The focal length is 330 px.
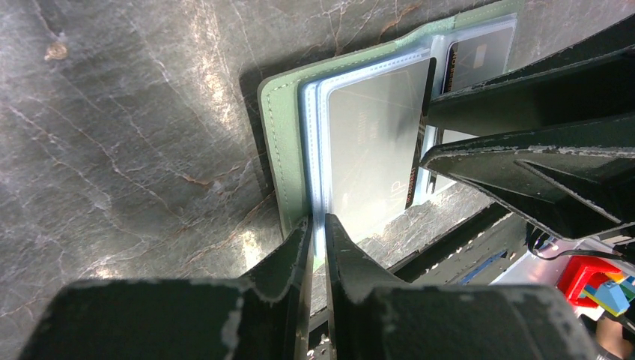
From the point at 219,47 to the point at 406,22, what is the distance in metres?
0.080

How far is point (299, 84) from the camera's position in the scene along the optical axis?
112mm

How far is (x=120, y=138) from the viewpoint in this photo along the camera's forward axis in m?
0.092

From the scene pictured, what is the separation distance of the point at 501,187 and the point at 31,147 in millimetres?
169

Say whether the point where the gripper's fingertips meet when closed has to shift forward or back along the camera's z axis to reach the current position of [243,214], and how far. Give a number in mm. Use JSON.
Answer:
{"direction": "back", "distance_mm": 19}

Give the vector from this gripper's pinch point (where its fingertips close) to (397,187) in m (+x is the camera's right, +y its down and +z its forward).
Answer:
(0.042, -0.015, 0.022)

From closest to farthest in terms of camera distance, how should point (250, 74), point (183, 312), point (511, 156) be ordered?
1. point (183, 312)
2. point (250, 74)
3. point (511, 156)

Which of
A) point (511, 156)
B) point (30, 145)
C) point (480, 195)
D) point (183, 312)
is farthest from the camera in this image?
point (480, 195)

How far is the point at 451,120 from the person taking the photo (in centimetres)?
15.5

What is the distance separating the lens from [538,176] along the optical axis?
135 mm

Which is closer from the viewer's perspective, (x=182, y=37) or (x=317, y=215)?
(x=182, y=37)

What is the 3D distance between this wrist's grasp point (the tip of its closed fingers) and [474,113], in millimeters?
88

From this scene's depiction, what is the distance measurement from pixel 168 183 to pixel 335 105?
0.210ft

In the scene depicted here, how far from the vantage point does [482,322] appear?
31mm

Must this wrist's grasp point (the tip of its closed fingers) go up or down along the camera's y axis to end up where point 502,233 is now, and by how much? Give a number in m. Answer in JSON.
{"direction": "down", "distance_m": 0.036}

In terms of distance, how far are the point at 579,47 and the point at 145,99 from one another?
6.33 inches

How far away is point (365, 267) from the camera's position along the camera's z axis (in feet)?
0.284

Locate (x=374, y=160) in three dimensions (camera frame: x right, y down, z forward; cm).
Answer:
(2.3, -1.0, 14.8)

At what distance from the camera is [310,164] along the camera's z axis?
12.8cm

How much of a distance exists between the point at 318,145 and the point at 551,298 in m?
0.100

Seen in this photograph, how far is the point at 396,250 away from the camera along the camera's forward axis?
222mm

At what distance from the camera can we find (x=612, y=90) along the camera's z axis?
130 millimetres

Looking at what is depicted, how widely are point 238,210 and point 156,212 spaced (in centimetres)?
3.0

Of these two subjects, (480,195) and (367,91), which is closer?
(367,91)

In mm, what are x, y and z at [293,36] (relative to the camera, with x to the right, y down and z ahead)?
(-10, -49, 108)

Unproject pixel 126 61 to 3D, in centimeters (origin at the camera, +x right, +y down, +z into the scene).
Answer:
(-5.2, -3.2, 8.5)

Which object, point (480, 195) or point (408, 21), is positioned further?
point (480, 195)
